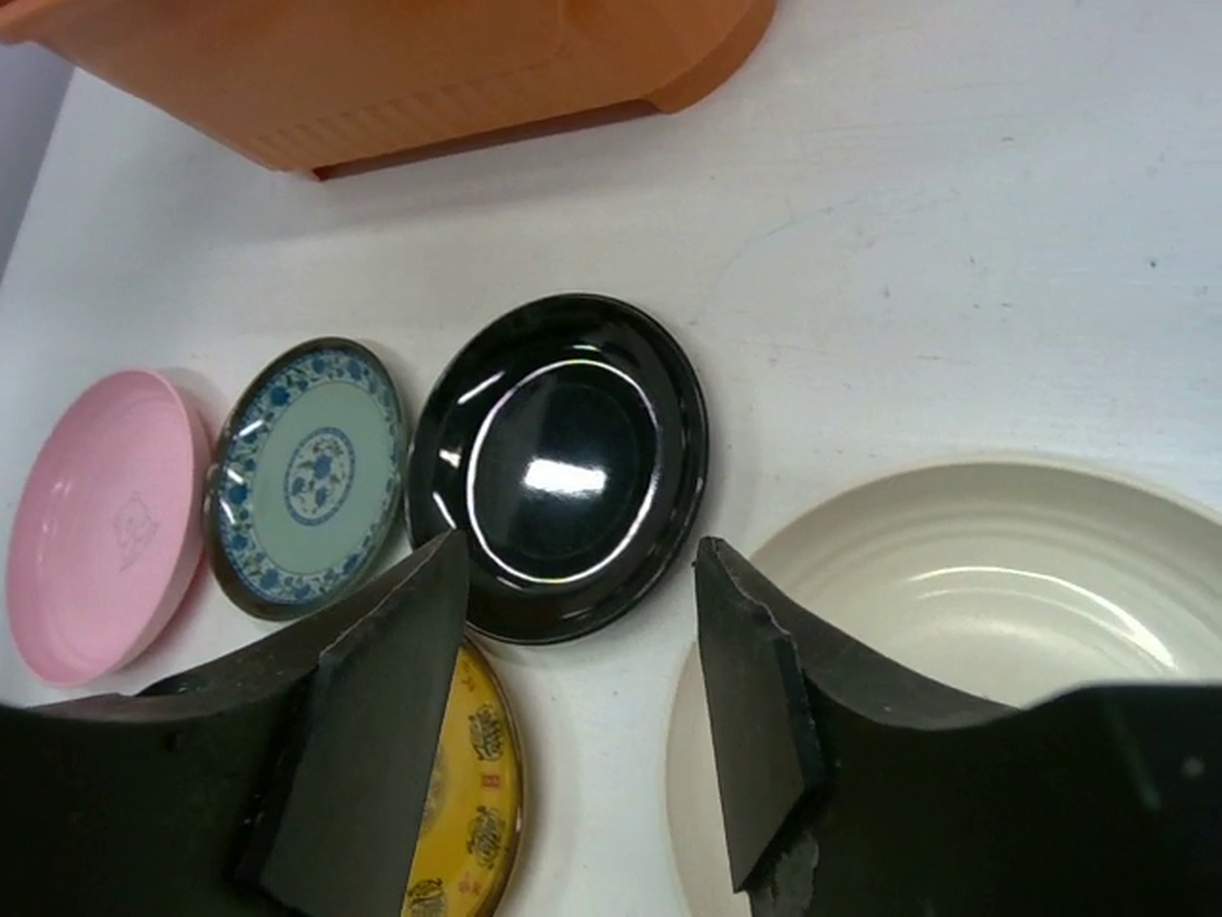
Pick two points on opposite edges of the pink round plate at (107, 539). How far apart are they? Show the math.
Physical size ≈ 19.8 cm
Edges: (62, 685), (158, 375)
Size in the image = √((158 − 62)² + (685 − 375)²) = 325 px
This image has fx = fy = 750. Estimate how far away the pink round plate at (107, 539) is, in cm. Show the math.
Depth = focal length × physical size / size in the image = 750 × 19.8 / 325 = 45.7 cm
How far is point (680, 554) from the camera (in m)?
0.291
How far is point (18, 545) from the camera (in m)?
0.498
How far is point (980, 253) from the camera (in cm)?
26.2
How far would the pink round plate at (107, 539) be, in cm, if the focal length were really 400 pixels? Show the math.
Depth = focal length × physical size / size in the image = 400 × 19.8 / 325 = 24.4 cm
